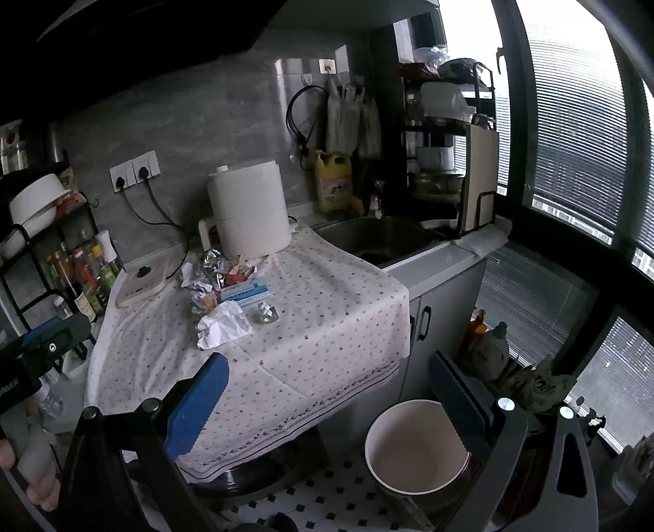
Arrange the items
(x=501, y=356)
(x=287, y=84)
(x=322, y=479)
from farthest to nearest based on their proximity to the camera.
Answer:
(x=322, y=479), (x=501, y=356), (x=287, y=84)

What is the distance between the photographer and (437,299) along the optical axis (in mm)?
613

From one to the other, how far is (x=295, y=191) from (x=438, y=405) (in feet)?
2.74

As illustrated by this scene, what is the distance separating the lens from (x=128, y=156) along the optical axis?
0.55m

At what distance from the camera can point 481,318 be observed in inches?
33.24

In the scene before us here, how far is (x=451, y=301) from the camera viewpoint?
0.66 metres

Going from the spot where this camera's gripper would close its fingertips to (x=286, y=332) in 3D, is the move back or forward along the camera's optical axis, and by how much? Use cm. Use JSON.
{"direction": "forward", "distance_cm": 31.0}

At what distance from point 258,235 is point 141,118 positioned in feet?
1.91

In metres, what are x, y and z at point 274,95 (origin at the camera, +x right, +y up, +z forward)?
(-0.180, 0.640, 0.687)

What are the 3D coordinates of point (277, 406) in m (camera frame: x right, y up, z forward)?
(-0.098, -0.251, 0.454)

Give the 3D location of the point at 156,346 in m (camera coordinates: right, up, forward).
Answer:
(-0.355, -0.136, 0.426)

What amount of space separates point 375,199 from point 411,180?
16.5cm

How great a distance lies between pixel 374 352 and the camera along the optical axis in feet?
1.74

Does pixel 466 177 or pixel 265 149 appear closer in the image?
pixel 466 177

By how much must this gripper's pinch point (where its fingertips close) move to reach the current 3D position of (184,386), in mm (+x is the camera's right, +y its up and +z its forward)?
(-57, -5, -48)

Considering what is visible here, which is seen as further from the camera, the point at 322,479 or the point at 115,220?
the point at 322,479

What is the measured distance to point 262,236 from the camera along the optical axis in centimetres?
65.3

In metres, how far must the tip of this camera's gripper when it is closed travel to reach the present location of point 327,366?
0.36

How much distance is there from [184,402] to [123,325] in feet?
2.07

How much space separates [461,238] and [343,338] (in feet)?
1.58

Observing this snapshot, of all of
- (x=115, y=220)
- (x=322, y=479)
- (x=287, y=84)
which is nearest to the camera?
(x=115, y=220)

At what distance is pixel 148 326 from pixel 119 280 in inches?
11.97

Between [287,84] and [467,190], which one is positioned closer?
[467,190]

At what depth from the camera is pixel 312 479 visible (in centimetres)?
89.6

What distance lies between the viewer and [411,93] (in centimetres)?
67.2

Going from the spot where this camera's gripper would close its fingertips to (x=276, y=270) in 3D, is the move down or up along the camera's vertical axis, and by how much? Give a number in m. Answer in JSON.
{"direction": "up", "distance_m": 0.062}

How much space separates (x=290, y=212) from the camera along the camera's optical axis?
0.92m
